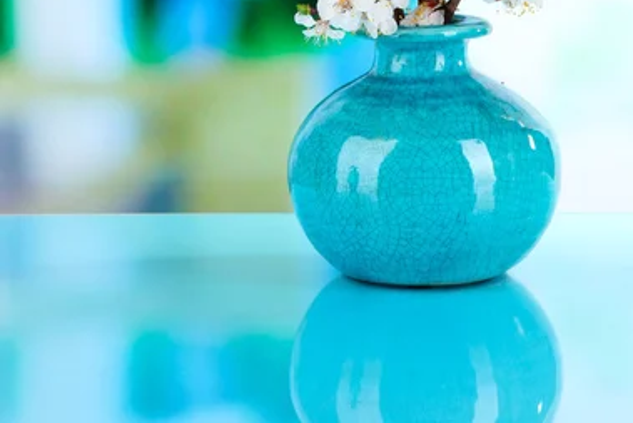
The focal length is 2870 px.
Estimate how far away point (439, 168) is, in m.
1.245
